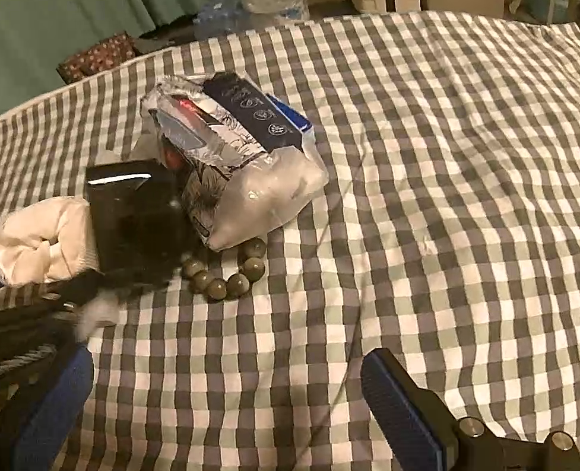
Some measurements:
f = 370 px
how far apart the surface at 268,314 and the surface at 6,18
As the crow flies, the surface at 268,314 to the surface at 6,18 is 1.292 m.
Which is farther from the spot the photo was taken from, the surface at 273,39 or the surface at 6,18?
Between the surface at 6,18 and the surface at 273,39, the one that lies farther from the camera is the surface at 6,18.
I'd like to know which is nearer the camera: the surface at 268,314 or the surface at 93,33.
Between the surface at 268,314 and the surface at 93,33, the lens is nearest to the surface at 268,314.
